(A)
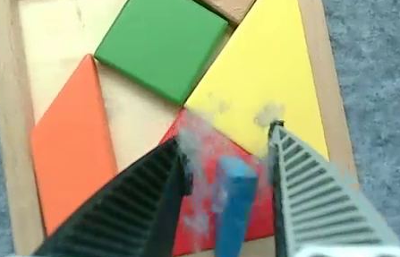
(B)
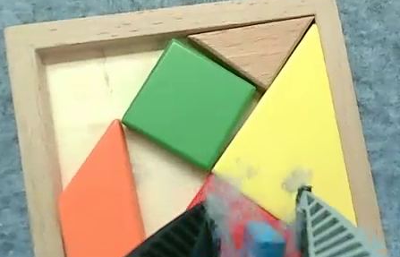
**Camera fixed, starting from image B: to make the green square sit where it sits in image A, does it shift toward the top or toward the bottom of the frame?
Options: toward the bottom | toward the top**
toward the top

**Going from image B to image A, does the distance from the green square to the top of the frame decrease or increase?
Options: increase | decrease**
decrease

